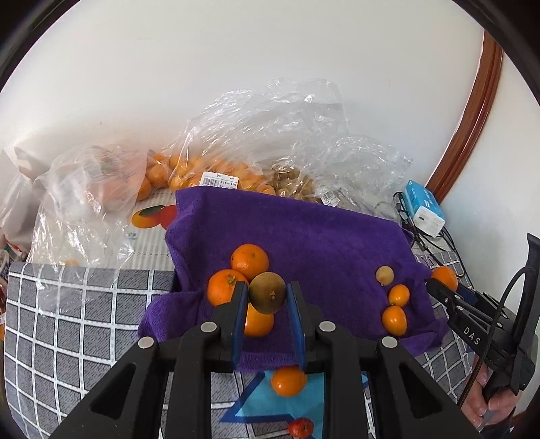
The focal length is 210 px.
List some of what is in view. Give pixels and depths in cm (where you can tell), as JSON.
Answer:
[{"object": "brown-green round fruit", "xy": [267, 293], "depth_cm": 11.1}, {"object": "pale round fruit", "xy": [385, 275], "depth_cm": 24.9}, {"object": "checked bedcover", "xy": [68, 321]}, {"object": "purple towel", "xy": [304, 233], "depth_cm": 29.4}]

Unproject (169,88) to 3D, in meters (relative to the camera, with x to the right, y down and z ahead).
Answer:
(-0.159, -0.237, 0.250)

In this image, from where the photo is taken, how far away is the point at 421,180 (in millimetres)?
494

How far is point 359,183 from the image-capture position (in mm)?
374

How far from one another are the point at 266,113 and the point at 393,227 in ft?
0.915

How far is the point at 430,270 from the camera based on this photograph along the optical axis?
0.793ft

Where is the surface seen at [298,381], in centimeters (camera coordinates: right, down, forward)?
(2.7, 12.6, 14.5)

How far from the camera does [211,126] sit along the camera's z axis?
0.279m

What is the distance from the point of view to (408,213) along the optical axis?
1.394 feet

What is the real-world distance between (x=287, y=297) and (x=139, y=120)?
0.367 metres

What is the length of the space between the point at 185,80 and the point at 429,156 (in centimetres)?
62.4

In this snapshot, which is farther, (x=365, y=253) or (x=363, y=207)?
(x=363, y=207)

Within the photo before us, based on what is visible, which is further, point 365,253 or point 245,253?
point 365,253

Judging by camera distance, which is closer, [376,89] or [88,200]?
[88,200]

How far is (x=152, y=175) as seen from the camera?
0.931 feet

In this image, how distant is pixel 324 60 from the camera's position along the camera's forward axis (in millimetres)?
253

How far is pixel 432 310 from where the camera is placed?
0.207 m

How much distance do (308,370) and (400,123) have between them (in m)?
0.512
